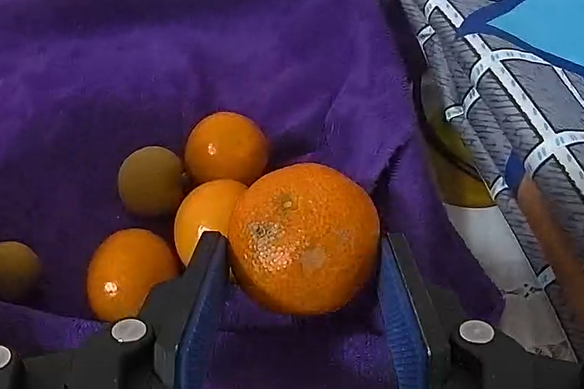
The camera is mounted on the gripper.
Q: From the camera's view, does putting your hand on the right side of the large mandarin @ (303,237) and pushing move the large mandarin @ (303,237) toward the blue star?
A: no B: yes
A: A
Q: When adding a border on one side to centre the blue star, which side gets the border, right or left?
A: left B: right
A: B
Q: If rows were numbered upward starting from the bottom edge, which of the blue star or the large mandarin @ (303,237) would be in a higher-numbered row?
A: the blue star B: the large mandarin
A: A
Q: Scanning this photo from bottom to top, which do you reach first, the blue star or the large mandarin @ (303,237)?
A: the blue star B: the large mandarin
A: B
Q: Suppose a lens blur is added that grows stronger with distance from the camera. Which of the blue star or the large mandarin @ (303,237) would be more blurred?
A: the blue star B: the large mandarin
A: A
